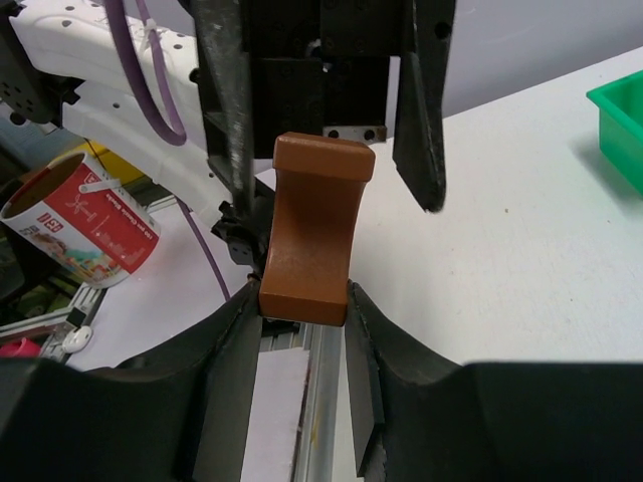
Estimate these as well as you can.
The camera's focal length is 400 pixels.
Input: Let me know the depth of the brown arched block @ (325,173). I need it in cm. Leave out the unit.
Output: 11.7
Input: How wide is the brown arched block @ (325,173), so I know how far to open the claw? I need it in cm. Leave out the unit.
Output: 2.7
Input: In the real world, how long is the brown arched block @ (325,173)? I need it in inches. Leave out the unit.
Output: 2.3
